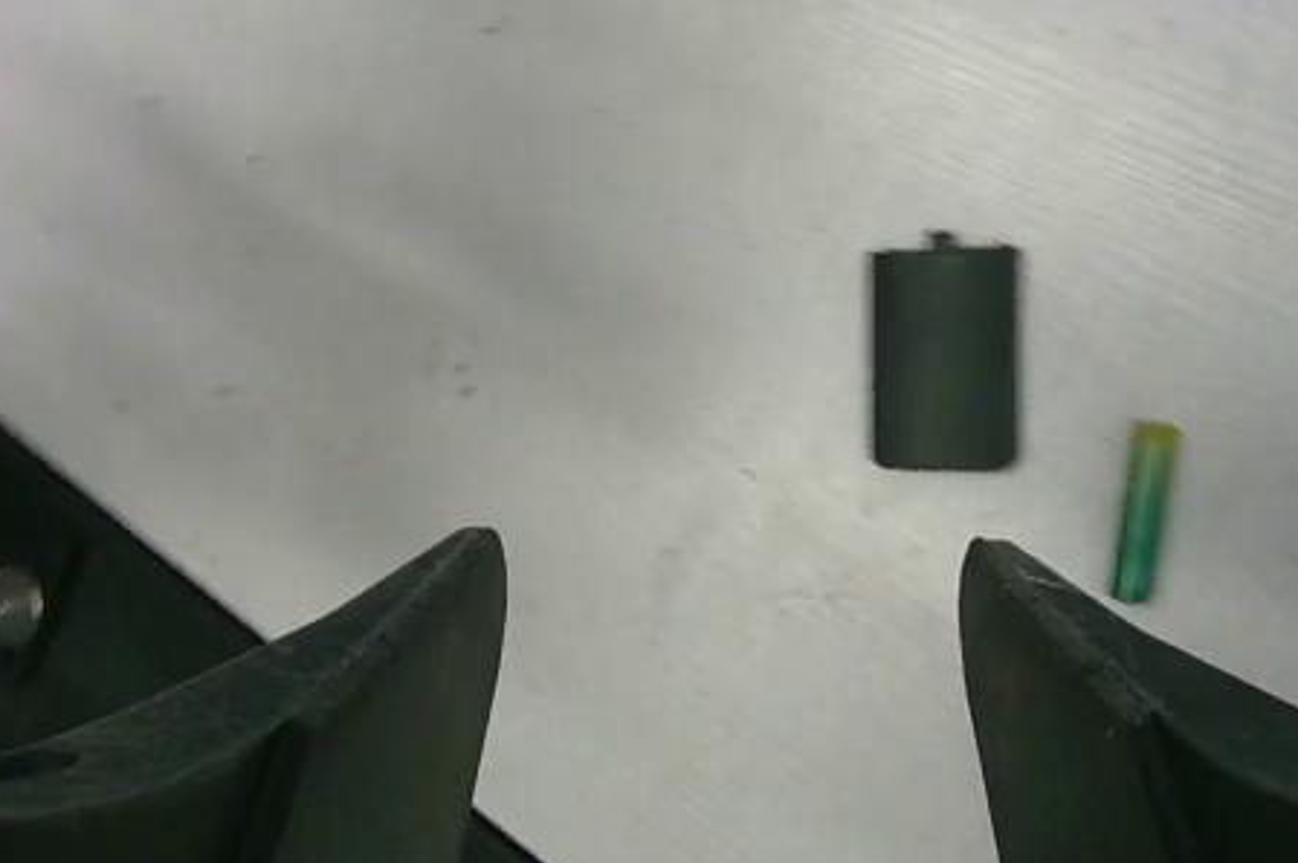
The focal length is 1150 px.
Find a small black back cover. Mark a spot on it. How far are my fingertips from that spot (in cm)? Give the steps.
Where the fingertips would meet: at (727, 554), depth ~ 14.9 cm
Small black back cover: at (945, 299), depth ~ 28.5 cm
Ahead = object depth - fingertip depth = 28.5 - 14.9 = 13.6 cm
Right of the fingertips ~ 5.2 cm
Down from the fingertips ~ -4.6 cm
Total distance = sqrt(ahead**2 + right**2 + down**2) = sqrt(13.6**2 + 5.2**2 + (-4.6)**2) = 15.3 cm
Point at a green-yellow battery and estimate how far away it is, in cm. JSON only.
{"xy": [1151, 441], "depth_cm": 26.7}
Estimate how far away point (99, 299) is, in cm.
41.0
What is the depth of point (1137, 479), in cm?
26.8
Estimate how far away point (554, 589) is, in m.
0.340
